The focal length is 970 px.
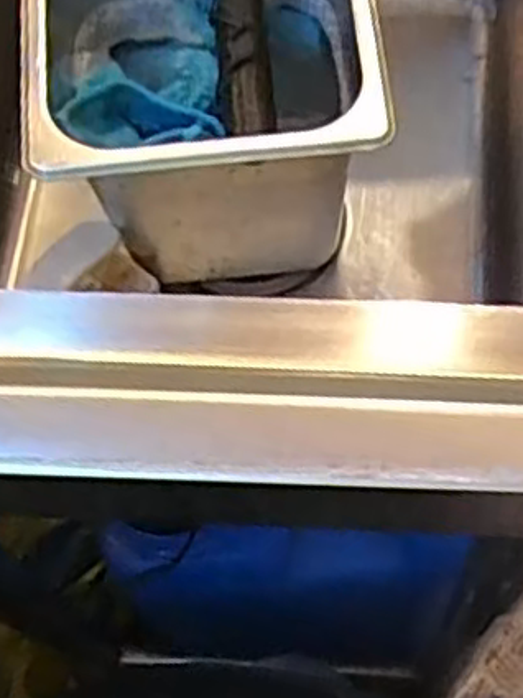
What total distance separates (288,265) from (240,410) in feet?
0.865

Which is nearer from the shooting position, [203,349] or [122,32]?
[203,349]

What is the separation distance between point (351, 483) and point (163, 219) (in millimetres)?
253

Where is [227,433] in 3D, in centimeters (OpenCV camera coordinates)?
(-1.1, 3.0, 33.9)

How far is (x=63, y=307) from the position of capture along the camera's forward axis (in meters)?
0.377

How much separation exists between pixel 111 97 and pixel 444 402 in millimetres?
266

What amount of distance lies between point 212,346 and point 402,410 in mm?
73

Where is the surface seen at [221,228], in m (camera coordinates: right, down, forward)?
(-0.021, -0.064, 0.550)

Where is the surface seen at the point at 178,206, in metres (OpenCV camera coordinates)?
(-0.042, -0.072, 0.528)

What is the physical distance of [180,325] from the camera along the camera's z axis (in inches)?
14.36

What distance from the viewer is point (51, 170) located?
472mm

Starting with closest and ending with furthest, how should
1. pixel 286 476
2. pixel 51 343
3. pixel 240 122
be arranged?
pixel 286 476, pixel 51 343, pixel 240 122

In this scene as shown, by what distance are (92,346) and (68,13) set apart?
263 millimetres

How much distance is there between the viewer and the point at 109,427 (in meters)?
0.345

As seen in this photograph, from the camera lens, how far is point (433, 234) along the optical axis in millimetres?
610

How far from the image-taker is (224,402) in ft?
1.126

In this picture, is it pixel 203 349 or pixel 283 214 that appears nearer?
pixel 203 349

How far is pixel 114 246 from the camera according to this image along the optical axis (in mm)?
565

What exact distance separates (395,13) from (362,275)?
197 mm

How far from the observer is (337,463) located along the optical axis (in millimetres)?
332

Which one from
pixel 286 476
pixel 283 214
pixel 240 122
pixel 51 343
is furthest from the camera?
pixel 283 214

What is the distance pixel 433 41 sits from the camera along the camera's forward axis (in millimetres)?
670

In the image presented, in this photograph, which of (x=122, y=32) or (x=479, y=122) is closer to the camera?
(x=122, y=32)
